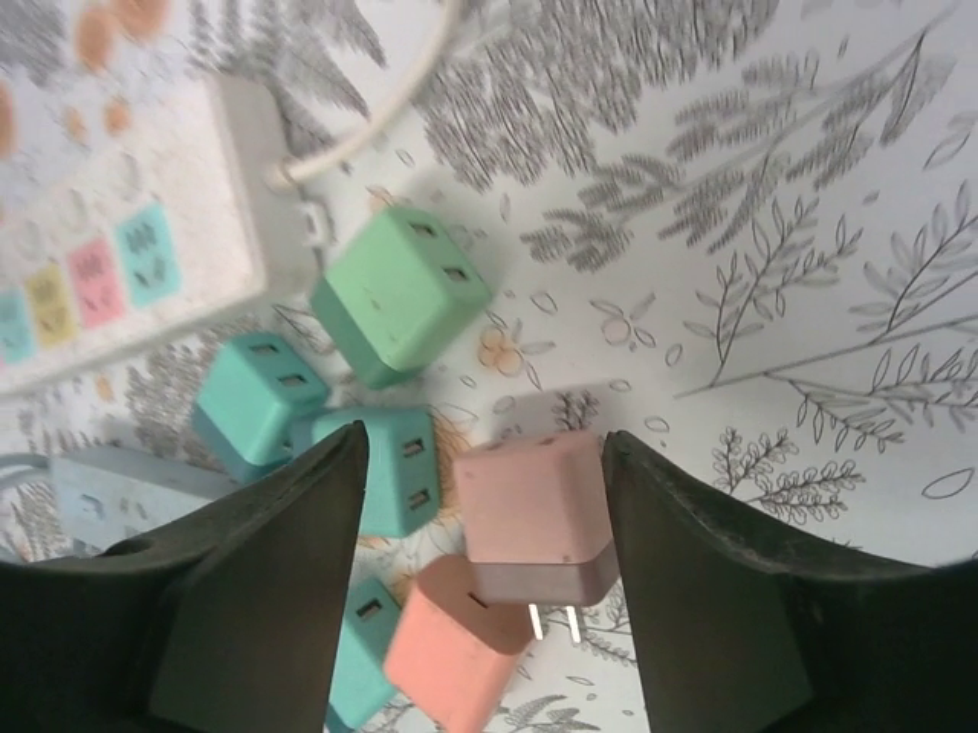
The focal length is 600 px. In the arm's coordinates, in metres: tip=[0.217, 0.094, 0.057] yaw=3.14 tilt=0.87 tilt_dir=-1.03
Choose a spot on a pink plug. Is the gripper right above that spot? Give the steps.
Pink plug: pixel (527, 512)
Spot straight below the gripper: (562, 406)
Offset right in the image ≈ 0.002 m
Offset up in the image ≈ -0.025 m
Image right, in the arm's axes = (cos(yaw), sin(yaw)) = (cos(3.14), sin(3.14)) = (-1.000, 0.002)
Image up, in the arm's axes = (-sin(yaw), cos(yaw)) = (-0.002, -1.000)
Move = offset right × image right + offset up × image up = 0.002 × (-1.000, 0.002) + (-0.025) × (-0.002, -1.000) = (-0.002, 0.025) m
Goal = tip + move = (0.217, 0.094) + (-0.002, 0.025) = (0.215, 0.119) m
Length of the move = √((-0.002)² + 0.025²) = 0.025 m
Lined up (within 0.02 m)? 0.025 ≥ 0.02, so no
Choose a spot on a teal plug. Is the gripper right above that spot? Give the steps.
Teal plug: pixel (395, 466)
Spot straight below the gripper: (562, 406)
Offset right in the image ≈ -0.045 m
Offset up in the image ≈ -0.020 m
Image right, in the arm's axes = (cos(yaw), sin(yaw)) = (cos(3.14), sin(3.14)) = (-1.000, 0.002)
Image up, in the arm's axes = (-sin(yaw), cos(yaw)) = (-0.002, -1.000)
Move = offset right × image right + offset up × image up = -0.045 × (-1.000, 0.002) + (-0.020) × (-0.002, -1.000) = (0.045, 0.020) m
Goal = tip + move = (0.217, 0.094) + (0.045, 0.020) = (0.262, 0.114) m
Length of the move = √(0.045² + 0.020²) = 0.049 m
Lined up (within 0.02 m)? 0.049 ≥ 0.02, so no
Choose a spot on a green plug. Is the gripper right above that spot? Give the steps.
Green plug: pixel (401, 293)
Spot straight below the gripper: (562, 406)
Offset right in the image ≈ -0.040 m
Offset up in the image ≈ 0.035 m
Image right, in the arm's axes = (cos(yaw), sin(yaw)) = (cos(3.14), sin(3.14)) = (-1.000, 0.002)
Image up, in the arm's axes = (-sin(yaw), cos(yaw)) = (-0.002, -1.000)
Move = offset right × image right + offset up × image up = -0.040 × (-1.000, 0.002) + 0.035 × (-0.002, -1.000) = (0.040, -0.035) m
Goal = tip + move = (0.217, 0.094) + (0.040, -0.035) = (0.257, 0.059) m
Length of the move = √(0.040² + (-0.035)²) = 0.053 m
Lined up (within 0.02 m)? 0.053 ≥ 0.02, so no
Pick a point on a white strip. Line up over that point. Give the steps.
White strip: pixel (115, 260)
Spot straight below the gripper: (562, 406)
Offset right in the image ≈ -0.182 m
Offset up in the image ≈ 0.045 m
Image right, in the arm's axes = (cos(yaw), sin(yaw)) = (cos(3.14), sin(3.14)) = (-1.000, 0.002)
Image up, in the arm's axes = (-sin(yaw), cos(yaw)) = (-0.002, -1.000)
Move = offset right × image right + offset up × image up = -0.182 × (-1.000, 0.002) + 0.045 × (-0.002, -1.000) = (0.182, -0.045) m
Goal = tip + move = (0.217, 0.094) + (0.182, -0.045) = (0.399, 0.049) m
Length of the move = √(0.182² + (-0.045)²) = 0.187 m
Lined up already (within 0.02 m)? 0.187 ≥ 0.02, so no
